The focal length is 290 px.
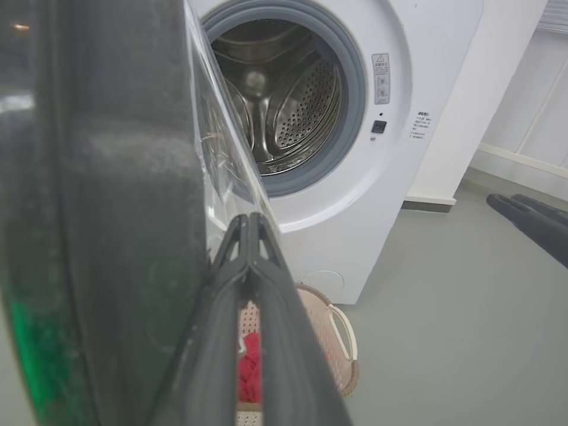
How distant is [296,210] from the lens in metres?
0.62

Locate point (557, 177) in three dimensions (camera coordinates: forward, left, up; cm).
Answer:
(146.5, -130.5, 17.2)

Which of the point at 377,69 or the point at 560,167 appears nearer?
the point at 377,69

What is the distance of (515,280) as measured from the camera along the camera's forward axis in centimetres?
102.6

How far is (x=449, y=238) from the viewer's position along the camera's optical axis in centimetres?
118.0

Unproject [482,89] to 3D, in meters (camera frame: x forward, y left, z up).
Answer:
(1.136, -0.745, 0.465)

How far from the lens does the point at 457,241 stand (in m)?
1.17

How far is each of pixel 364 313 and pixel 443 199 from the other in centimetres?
84.3

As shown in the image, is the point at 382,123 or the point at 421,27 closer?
the point at 421,27

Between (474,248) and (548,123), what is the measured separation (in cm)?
77.4

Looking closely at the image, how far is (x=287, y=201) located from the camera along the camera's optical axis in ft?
2.00

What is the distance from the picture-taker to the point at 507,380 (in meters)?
0.70

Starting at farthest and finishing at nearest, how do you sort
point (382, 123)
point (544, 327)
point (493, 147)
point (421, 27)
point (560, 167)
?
point (493, 147) → point (560, 167) → point (544, 327) → point (382, 123) → point (421, 27)

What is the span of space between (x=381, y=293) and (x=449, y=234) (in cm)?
52.5

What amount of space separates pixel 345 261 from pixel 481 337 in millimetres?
431

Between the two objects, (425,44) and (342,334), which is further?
(342,334)

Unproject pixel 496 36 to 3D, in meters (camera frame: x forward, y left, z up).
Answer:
(1.034, -0.740, 0.616)

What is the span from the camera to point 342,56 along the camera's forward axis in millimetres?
477

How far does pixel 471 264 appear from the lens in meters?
1.06

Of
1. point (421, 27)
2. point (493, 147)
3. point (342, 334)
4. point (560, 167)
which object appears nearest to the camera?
point (421, 27)

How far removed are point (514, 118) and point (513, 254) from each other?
812 mm

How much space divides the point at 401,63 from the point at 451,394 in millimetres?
673

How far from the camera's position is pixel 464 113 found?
1.18m
